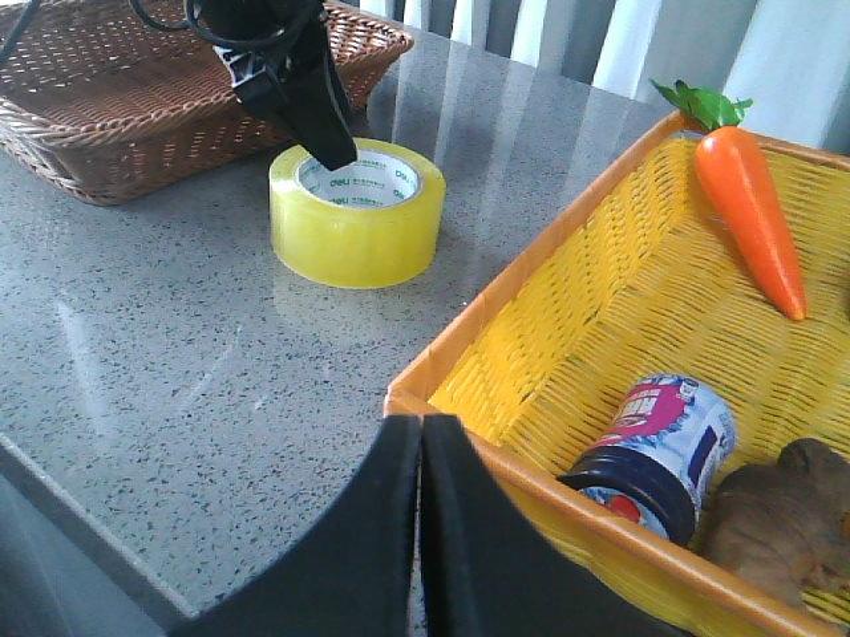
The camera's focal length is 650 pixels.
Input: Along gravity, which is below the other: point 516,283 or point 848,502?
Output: Point 848,502.
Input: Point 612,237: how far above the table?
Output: About 45 millimeters.
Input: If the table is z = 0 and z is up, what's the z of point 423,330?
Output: About 0 millimeters.
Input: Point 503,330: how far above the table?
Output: About 64 millimeters.
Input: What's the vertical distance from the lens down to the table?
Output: About 251 millimeters.
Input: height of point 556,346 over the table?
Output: About 23 millimeters.
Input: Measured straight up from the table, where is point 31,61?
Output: About 30 millimeters.
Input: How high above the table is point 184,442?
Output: About 0 millimeters.
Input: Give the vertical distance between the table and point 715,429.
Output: About 54 millimeters.
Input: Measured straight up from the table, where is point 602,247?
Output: About 46 millimeters.
